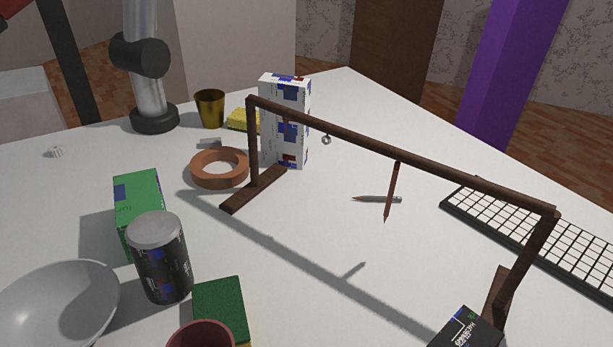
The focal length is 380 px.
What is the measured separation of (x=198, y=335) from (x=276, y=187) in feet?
1.200

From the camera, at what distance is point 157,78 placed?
79.4cm

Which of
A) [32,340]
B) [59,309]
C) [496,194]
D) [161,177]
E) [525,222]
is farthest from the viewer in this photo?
[161,177]

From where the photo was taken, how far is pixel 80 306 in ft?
1.650

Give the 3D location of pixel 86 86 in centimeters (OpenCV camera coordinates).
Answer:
(-97.5, -38.6, 167.1)

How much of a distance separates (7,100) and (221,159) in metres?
1.186

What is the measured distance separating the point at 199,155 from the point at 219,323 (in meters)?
0.443

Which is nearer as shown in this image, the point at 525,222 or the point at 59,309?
the point at 59,309

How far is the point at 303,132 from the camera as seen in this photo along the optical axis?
0.714 metres

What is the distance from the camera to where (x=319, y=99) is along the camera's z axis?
1.023 m

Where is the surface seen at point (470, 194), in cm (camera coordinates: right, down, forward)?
(30.5, 3.8, 70.3)

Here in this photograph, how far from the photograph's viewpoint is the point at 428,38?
2.298 metres

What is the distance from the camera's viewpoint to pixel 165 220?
0.471m

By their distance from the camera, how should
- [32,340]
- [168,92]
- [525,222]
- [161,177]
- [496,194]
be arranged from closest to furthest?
[496,194] < [32,340] < [525,222] < [161,177] < [168,92]

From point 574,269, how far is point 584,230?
0.108 meters

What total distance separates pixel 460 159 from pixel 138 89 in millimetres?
708

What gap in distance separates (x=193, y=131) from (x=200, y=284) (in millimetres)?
455

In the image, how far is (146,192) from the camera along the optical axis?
577 mm

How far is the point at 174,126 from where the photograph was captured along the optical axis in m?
0.871

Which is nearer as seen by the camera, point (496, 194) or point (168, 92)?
point (496, 194)

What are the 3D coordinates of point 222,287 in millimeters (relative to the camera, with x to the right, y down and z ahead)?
(-113, 153, 506)

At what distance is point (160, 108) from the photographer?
0.845 metres
